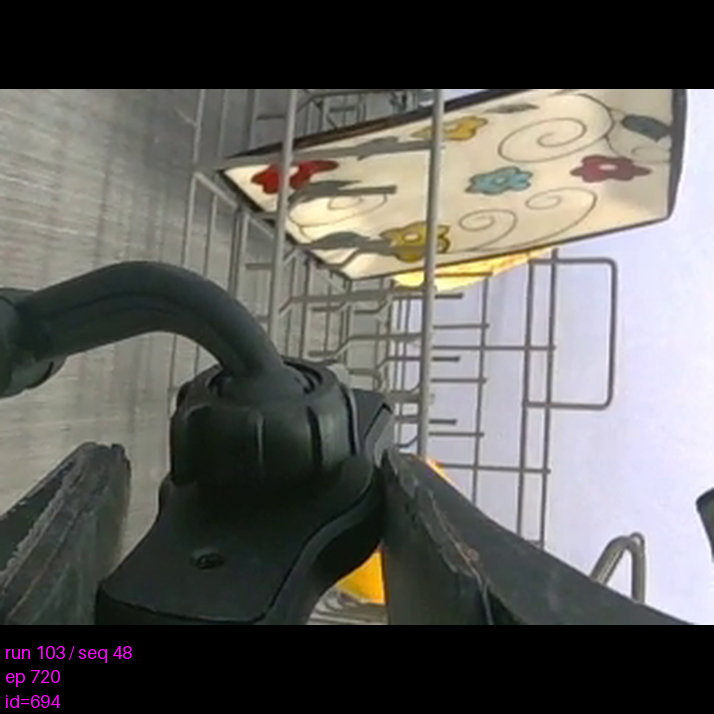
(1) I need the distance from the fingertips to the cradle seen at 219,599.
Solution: 0.039 m.
